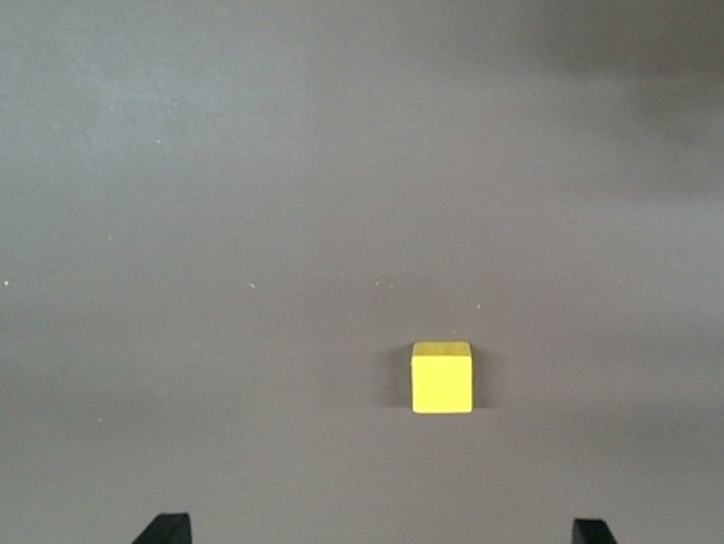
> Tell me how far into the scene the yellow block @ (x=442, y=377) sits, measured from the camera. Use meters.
0.521 m.
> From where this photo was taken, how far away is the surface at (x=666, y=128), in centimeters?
Estimated at 52.1 cm.
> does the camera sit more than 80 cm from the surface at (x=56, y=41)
No.
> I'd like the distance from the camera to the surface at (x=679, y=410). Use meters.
Roughly 0.552 m.
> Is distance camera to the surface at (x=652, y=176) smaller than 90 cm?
Yes.
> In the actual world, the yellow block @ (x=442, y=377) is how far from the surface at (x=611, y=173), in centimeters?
22.3 cm or so.
